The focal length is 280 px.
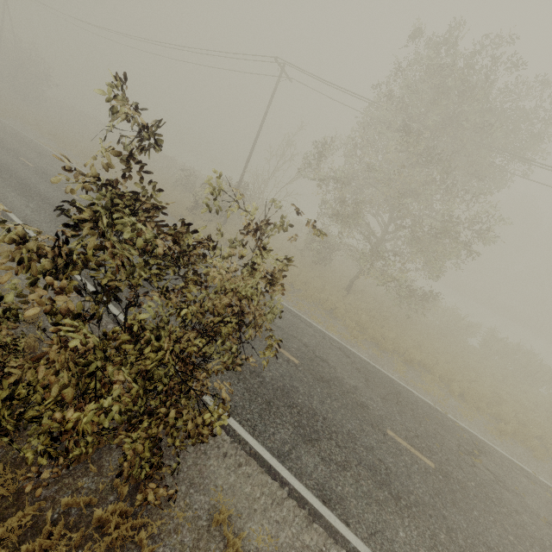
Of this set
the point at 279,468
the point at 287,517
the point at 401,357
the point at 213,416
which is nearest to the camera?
the point at 213,416

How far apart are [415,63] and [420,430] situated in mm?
15907

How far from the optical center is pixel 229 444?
6629 mm

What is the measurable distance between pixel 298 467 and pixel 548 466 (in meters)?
11.6

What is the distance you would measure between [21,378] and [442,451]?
11.1 m

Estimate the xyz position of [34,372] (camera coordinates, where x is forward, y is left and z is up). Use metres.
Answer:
(3.62, 3.16, -1.26)

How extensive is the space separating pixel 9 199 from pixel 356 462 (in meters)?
17.3

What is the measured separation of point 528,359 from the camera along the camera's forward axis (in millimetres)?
18453

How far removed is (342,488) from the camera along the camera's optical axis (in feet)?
21.6

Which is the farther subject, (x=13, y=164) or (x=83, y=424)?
(x=13, y=164)

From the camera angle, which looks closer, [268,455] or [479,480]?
[268,455]

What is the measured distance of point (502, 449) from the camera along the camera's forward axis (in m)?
10.7

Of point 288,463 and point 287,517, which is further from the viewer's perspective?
point 288,463

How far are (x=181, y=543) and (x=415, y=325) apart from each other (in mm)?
18298

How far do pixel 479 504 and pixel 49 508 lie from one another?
10191 millimetres

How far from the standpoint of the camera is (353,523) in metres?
6.00

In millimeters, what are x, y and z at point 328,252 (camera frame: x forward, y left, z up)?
(21750, -4112, 1869)

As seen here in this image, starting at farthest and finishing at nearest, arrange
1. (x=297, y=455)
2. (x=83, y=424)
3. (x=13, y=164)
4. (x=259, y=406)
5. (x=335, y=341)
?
(x=13, y=164) → (x=335, y=341) → (x=259, y=406) → (x=297, y=455) → (x=83, y=424)

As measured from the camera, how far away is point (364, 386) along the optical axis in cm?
1038
